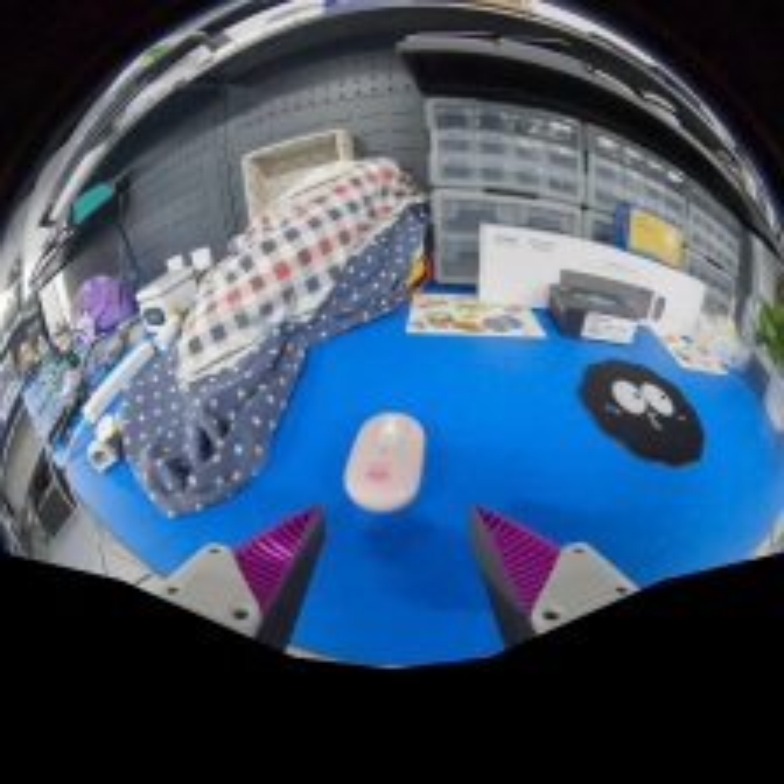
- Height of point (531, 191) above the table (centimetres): 21.1
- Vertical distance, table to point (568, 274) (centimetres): 7.7
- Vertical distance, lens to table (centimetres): 22.0
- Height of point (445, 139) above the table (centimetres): 30.1
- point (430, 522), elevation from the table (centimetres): 0.0
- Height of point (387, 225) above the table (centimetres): 14.3
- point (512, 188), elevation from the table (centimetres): 21.2
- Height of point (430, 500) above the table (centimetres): 0.0
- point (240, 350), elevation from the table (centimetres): 4.3
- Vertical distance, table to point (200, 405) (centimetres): 4.9
